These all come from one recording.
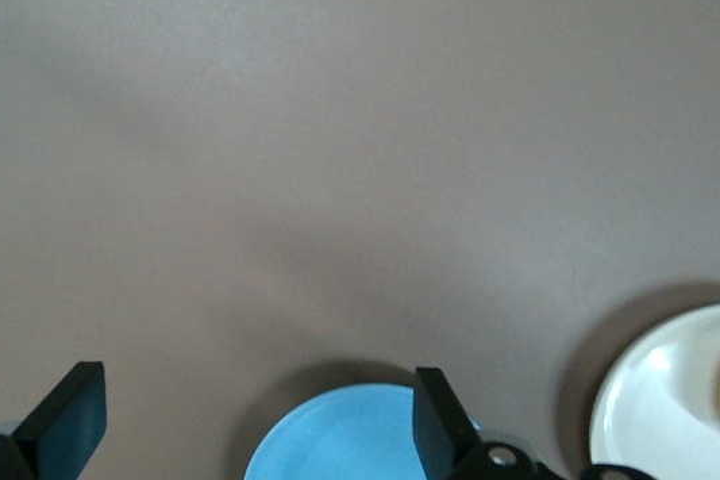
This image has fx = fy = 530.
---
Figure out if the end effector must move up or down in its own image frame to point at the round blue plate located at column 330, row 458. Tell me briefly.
Direction: down.
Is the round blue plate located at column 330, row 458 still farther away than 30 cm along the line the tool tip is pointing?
No.
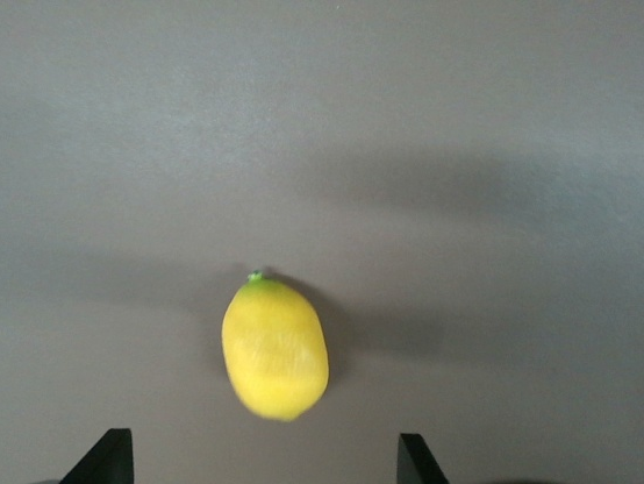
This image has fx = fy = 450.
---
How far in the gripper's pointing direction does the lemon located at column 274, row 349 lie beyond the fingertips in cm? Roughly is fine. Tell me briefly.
Around 9 cm to go.
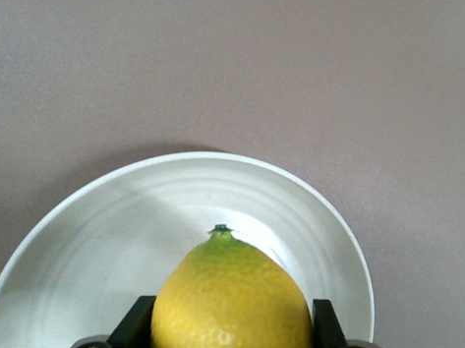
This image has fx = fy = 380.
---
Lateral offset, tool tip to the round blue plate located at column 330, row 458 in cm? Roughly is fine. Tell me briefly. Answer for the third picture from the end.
About 4 cm right.
